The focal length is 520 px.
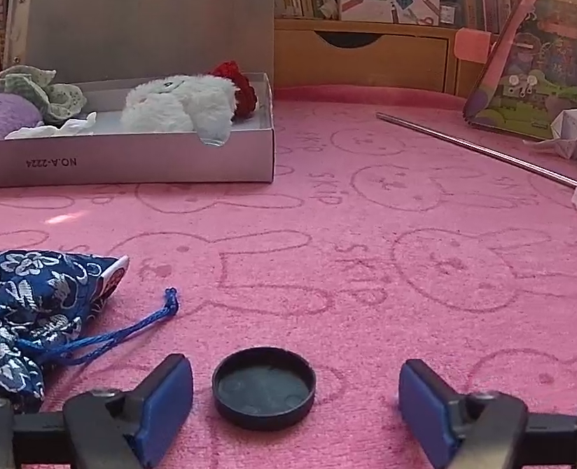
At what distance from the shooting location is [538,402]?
157 mm

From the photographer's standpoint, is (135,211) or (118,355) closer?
(118,355)

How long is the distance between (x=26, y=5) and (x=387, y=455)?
0.597 metres

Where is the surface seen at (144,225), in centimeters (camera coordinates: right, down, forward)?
(-7.8, -0.5, 27.5)

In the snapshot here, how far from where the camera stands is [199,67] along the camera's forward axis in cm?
53.0

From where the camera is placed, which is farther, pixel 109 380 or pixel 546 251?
pixel 546 251

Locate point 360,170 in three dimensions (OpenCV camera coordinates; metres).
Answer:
(0.050, -0.045, 0.360)

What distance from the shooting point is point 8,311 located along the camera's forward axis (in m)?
0.151

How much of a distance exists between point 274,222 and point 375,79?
35.1 cm

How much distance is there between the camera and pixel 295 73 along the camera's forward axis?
1.869 ft

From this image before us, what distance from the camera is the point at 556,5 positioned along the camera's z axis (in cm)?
41.2

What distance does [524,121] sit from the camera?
1.512 feet

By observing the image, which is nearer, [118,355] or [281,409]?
[281,409]

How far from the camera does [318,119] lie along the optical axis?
49.2 centimetres

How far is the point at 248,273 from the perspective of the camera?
23.4 cm

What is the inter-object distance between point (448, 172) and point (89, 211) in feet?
0.803

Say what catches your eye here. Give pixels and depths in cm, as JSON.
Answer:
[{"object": "open grey box", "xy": [77, 162], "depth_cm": 31.7}, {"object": "blue pouch", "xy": [14, 317], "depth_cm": 15.3}, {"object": "black lid", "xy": [264, 388], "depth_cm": 16.1}]

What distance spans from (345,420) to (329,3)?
0.559 metres
